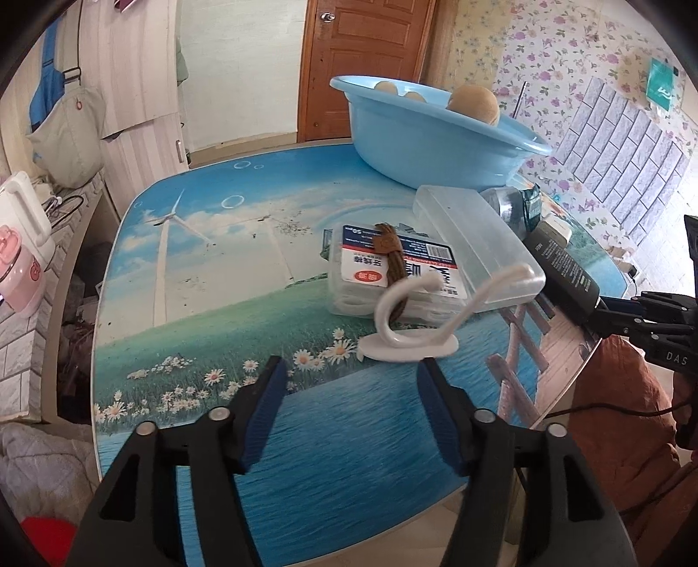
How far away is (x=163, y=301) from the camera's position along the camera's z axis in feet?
0.459

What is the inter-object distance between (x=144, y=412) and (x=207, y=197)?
0.190 metres

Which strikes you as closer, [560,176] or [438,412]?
[438,412]

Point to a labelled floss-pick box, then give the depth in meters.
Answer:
(362, 264), 0.131 meters

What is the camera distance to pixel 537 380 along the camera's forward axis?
131mm

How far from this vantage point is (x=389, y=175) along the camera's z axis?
0.803 ft

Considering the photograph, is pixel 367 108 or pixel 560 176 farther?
pixel 560 176

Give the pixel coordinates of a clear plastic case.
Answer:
(476, 244)

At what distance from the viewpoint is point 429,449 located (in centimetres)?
10.6

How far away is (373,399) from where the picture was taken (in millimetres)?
120

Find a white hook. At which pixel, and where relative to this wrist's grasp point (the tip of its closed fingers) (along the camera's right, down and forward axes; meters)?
(413,346), offset (0.032, -0.008, -0.001)

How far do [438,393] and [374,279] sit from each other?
6.2 centimetres

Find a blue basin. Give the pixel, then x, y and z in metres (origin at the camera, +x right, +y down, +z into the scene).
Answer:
[436, 135], at (0.068, -0.122, 0.176)

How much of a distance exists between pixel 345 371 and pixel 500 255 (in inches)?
4.69

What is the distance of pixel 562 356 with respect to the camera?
143 millimetres

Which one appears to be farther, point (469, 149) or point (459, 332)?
point (469, 149)

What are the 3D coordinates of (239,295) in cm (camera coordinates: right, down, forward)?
(-6.6, 0.2, 14.9)

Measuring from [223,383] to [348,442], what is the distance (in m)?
0.066

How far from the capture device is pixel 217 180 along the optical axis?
23.3cm

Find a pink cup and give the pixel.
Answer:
(18,262)

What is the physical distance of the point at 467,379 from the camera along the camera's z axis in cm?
13.0

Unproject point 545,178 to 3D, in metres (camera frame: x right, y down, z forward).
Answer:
(1.065, -0.624, 1.079)
